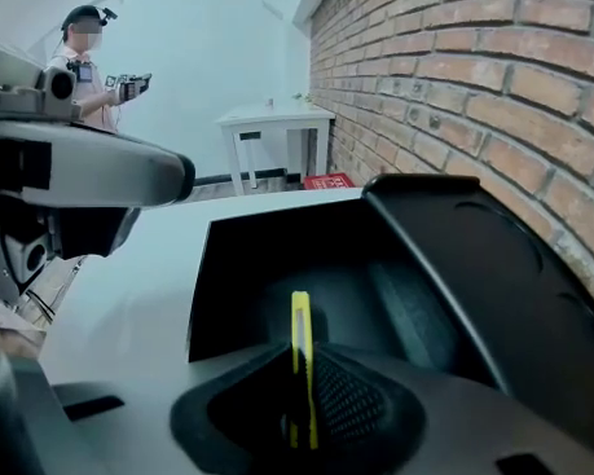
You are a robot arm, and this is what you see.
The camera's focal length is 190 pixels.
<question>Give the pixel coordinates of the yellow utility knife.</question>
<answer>column 300, row 356</answer>
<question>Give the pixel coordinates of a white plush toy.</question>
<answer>No white plush toy in view.</answer>
